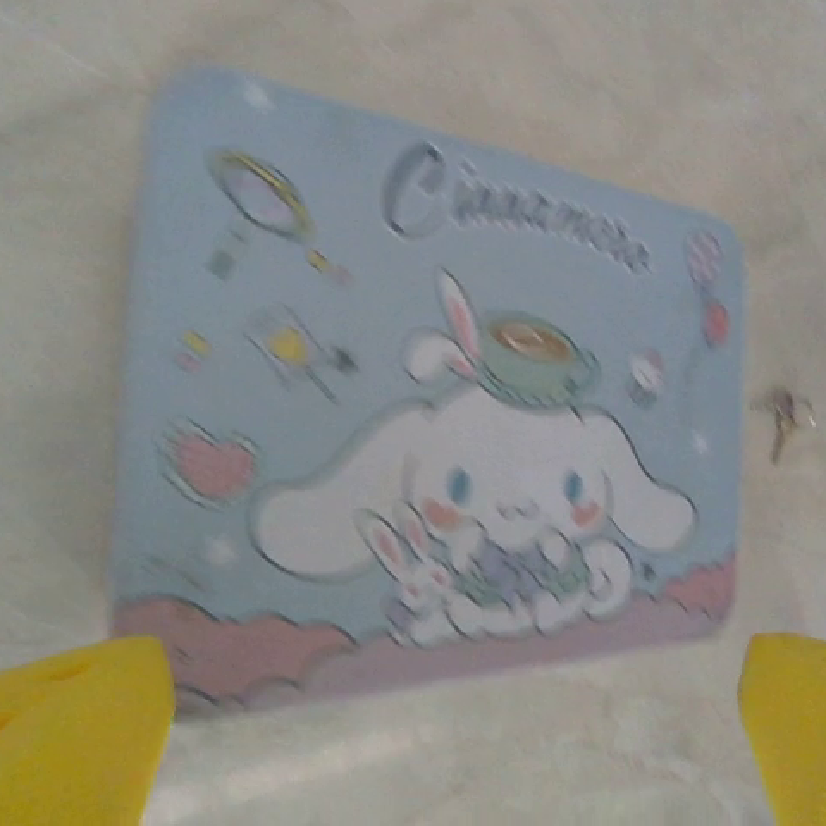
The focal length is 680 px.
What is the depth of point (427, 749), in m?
0.238
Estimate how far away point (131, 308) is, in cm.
12.5
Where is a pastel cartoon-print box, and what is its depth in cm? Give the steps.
Location: (431, 425)
Endpoints: (416, 683), (450, 138)
Apparent size = √((450 - 416)² + (683 - 138)²) = 546 px
True size ≈ 12.6 cm
Distance from the camera = focal length × true size / apparent size = 680 × 12.6 / 546 = 15.7 cm
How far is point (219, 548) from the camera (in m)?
0.131
